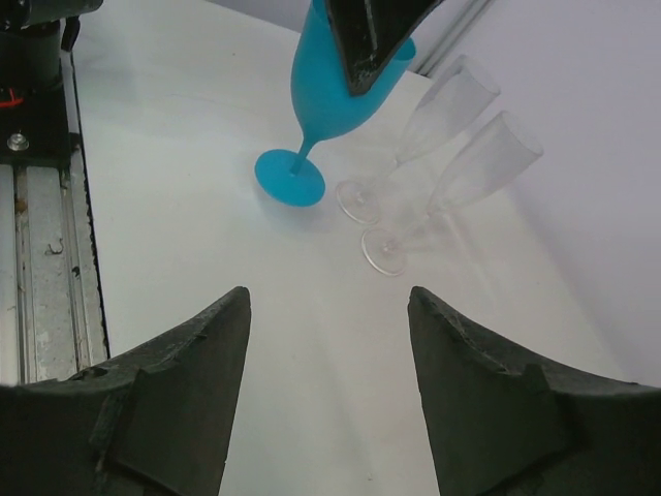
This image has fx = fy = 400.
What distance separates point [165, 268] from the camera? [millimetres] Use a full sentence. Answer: Looking through the camera, point [165, 268] is about 341 mm away.
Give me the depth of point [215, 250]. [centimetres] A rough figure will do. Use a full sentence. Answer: Along the camera's viewing axis, point [215, 250] is 38 cm out.
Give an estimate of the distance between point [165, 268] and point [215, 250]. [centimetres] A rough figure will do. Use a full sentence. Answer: The distance separating point [165, 268] and point [215, 250] is roughly 5 cm.
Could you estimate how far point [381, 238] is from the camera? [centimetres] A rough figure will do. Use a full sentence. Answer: Point [381, 238] has a depth from the camera of 52 cm.
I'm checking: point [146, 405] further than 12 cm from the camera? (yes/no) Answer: no
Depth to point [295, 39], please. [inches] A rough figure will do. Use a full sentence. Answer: Looking through the camera, point [295, 39] is about 27 in away.
